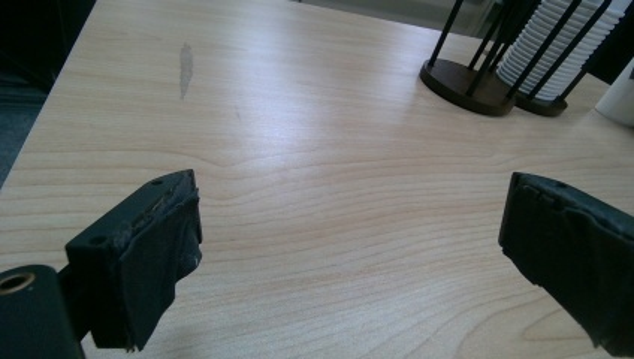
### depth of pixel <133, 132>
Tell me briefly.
7.0 inches from the camera.

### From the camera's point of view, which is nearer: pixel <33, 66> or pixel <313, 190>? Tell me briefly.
Pixel <313, 190> is nearer.

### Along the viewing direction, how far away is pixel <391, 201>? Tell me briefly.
I'd say 7.5 inches.

